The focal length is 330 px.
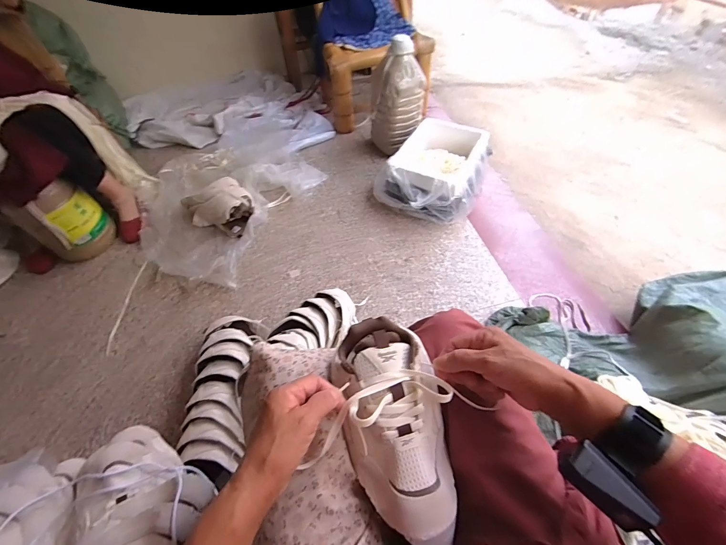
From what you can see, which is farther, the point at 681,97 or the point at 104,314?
the point at 681,97

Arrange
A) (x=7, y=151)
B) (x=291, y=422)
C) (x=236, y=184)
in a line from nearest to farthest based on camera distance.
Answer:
1. (x=291, y=422)
2. (x=7, y=151)
3. (x=236, y=184)

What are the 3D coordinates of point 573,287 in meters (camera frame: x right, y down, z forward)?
(0.624, 0.043, 0.977)

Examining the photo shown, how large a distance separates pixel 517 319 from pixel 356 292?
0.448 metres

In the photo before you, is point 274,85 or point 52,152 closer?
point 52,152

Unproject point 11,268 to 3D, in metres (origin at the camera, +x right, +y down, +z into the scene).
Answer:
(-1.148, -0.012, 1.078)

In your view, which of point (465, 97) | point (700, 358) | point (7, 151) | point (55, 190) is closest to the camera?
point (700, 358)

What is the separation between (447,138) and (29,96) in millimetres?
1343

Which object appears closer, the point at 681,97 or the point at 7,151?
the point at 7,151

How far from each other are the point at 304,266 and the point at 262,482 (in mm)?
825

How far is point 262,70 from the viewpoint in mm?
1949

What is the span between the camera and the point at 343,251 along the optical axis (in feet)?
3.573

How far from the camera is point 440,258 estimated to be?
105.7 cm

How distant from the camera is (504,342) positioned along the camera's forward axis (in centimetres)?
34.0

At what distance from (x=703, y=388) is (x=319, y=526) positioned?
735mm

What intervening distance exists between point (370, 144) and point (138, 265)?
1008 millimetres

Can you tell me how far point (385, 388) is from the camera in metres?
0.355

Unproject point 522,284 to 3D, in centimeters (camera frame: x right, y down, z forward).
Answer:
(48.2, 3.5, 99.6)

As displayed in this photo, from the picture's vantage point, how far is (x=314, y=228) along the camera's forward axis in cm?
116.0

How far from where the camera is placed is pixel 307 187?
1.273 meters

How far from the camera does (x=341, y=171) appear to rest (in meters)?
1.346

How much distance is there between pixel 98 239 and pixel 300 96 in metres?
1.127

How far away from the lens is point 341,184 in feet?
4.249
